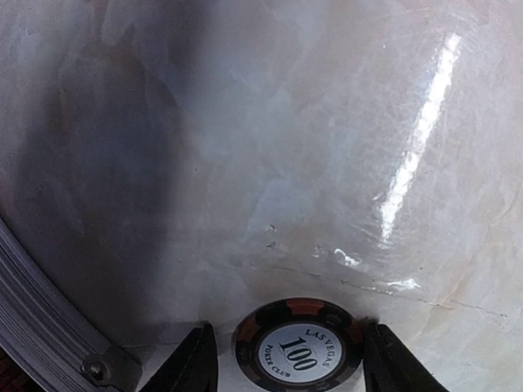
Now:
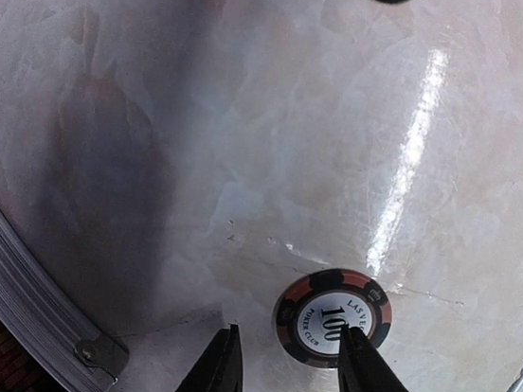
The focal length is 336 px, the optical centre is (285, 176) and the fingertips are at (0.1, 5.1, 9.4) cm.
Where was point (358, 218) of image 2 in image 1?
[418, 226]
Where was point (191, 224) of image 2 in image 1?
[224, 228]
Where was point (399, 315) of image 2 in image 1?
[444, 328]
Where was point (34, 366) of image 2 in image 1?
[34, 388]
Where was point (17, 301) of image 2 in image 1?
[12, 314]
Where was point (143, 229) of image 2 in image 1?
[164, 232]
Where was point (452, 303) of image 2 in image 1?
[497, 316]
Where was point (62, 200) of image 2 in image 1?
[63, 193]
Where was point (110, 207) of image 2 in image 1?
[123, 204]
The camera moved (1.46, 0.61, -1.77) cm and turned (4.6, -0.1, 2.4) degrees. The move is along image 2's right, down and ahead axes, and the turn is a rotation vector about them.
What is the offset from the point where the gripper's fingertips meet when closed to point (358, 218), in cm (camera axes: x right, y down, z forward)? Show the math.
In image 1: (418, 226)
Lens distortion: too large to triangulate
Depth ~ 10.4 cm
Right of the camera = (x - centre x) * depth / focal length = (358 - 285) * 10.4 / 336 = 2.3 cm
Down from the camera = (y - centre y) * depth / focal length = (218 - 176) * 10.4 / 336 = 1.3 cm
Offset = (right, down, depth) - fingertips = (2.3, 1.3, 10.4) - (0.1, 5.1, 9.4) = (2.2, -3.8, 1.0) cm
Would the fingertips close on that exact spot? no
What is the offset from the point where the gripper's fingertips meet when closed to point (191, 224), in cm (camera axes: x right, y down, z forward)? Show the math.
In image 1: (224, 228)
Lens distortion: small
Corrected for the turn = (224, 228) rotated by (-4.6, 0.1, -2.4) degrees = (226, 259)
Disparity in x = 226 - 191 = 35 px
Pixels from centre = 226 - 285 = -59 px
Depth = (focal length * move right - pixels from centre * move ahead) / disparity = (336 * 1.46 - (-59) * (-1.77)) / 35 = (490.56 - 104.43) / 35 = 386.13 / 35 = 11.0 cm
Right of the camera = (x - centre x) * depth / focal length = (191 - 285) * 11.0 / 336 = -3.1 cm
Down from the camera = (y - centre y) * depth / focal length = (224 - 176) * 11.0 / 336 = 1.6 cm
Offset = (right, down, depth) - fingertips = (-3.1, 1.6, 11.0) - (0.1, 5.1, 9.4) = (-3.2, -3.5, 1.6) cm
Would the fingertips close on that exact spot? no
